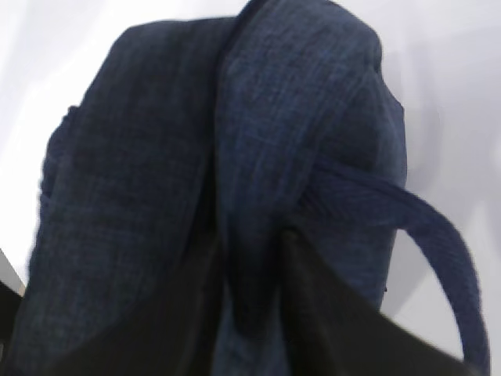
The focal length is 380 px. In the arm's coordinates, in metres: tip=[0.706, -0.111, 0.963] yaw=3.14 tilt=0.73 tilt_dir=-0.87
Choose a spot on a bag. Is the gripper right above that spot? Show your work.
Bag: at (236, 141)
Going straight down, the gripper lands at: (248, 254)
Offset right in the image ≈ 0.005 m (measured parallel to the ground, though from here the point appears left of the landing spot)
Offset up in the image ≈ 0.033 m
Image right, in the arm's axes = (cos(yaw), sin(yaw)) = (cos(3.14), sin(3.14)) = (-1.000, 0.002)
Image up, in the arm's axes = (-sin(yaw), cos(yaw)) = (-0.002, -1.000)
Move = offset right × image right + offset up × image up = 0.005 × (-1.000, 0.002) + 0.033 × (-0.002, -1.000) = (-0.005, -0.033) m
Goal = tip + move = (0.706, -0.111) + (-0.005, -0.033) = (0.701, -0.144) m
Length of the move = √((-0.005)² + (-0.033)²) = 0.033 m
Lined up (within 0.02 m)? 0.033 ≥ 0.02, so no
